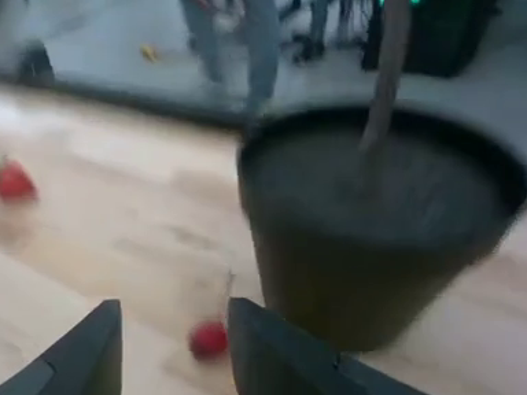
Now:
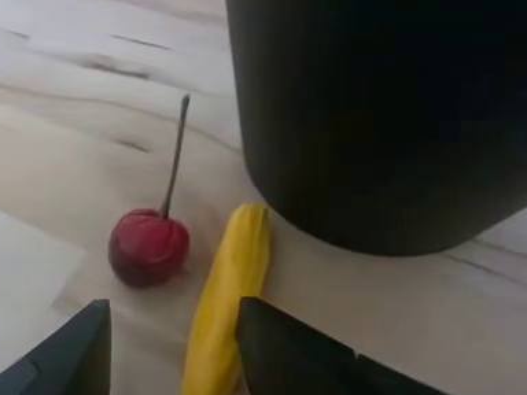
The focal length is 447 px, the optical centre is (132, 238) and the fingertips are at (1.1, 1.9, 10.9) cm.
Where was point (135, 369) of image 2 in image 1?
out of view
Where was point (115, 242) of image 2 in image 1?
[191, 336]
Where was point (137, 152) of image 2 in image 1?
[204, 288]
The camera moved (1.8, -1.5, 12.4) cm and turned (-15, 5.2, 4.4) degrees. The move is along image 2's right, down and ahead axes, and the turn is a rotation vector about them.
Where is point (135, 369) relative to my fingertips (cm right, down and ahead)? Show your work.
In image 1: out of view, so can't triangulate
Depth by eye ≈ 11.5 cm
Right of the camera = (x − centre x) × depth / focal length = (135 − 132) × 11.5 / 447 = 0.1 cm
Down from the camera = (y − centre y) × depth / focal length = (369 − 238) × 11.5 / 447 = 3.4 cm
Offset = (right, down, depth) − fingertips = (0.1, 3.4, 11.5) − (1.1, 1.9, 10.9) = (-1.0, 1.5, 0.6) cm
Between the fingers? maybe
